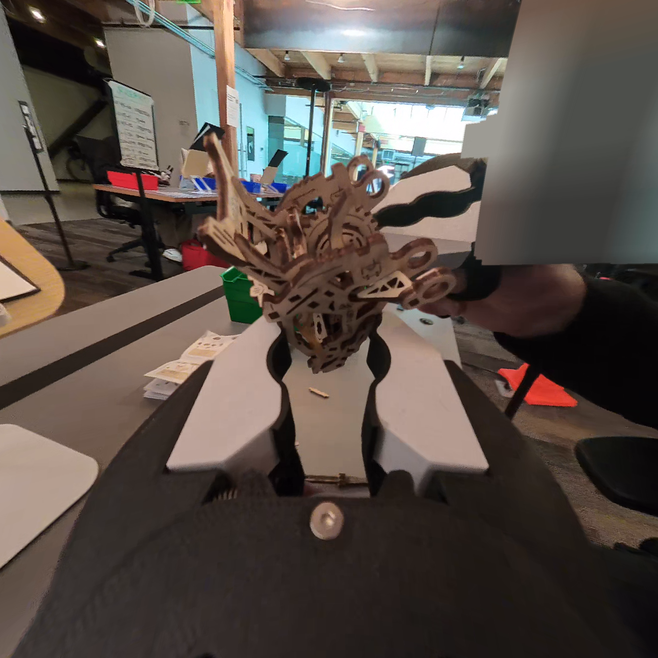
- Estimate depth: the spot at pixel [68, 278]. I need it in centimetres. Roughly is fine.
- 232 centimetres.
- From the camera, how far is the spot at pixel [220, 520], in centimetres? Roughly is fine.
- 5 centimetres.
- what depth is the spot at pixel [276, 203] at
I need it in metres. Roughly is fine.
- 3.61 metres.
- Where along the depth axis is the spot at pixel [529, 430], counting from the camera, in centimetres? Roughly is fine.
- 137 centimetres.
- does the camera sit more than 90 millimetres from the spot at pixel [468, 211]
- Yes.
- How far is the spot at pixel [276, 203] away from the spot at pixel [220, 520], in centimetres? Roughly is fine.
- 399 centimetres.
